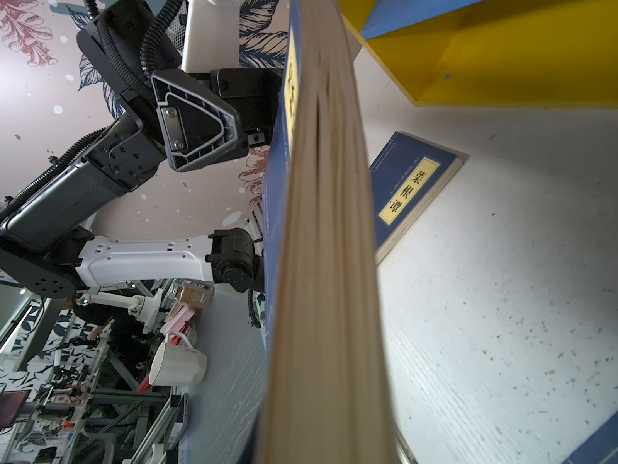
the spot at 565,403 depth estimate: 0.193 meters.
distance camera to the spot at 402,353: 0.293 meters.
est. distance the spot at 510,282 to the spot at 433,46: 0.315 meters.
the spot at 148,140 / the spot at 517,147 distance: 0.383 meters.
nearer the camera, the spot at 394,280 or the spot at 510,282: The spot at 510,282.
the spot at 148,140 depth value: 0.264 meters.
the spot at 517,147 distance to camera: 0.277 meters.
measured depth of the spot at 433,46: 0.371 meters.
